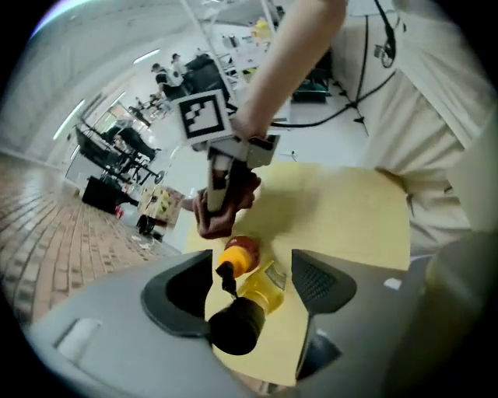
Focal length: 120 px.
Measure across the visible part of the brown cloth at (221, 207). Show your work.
True span ≈ 14.7 cm
Opposite edges: (196, 224), (260, 182)
Apparent span = sqrt((260 - 196)^2 + (224 - 182)^2) = 77 px
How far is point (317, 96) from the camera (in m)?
1.405
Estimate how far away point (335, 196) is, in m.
0.241
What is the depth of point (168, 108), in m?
3.410
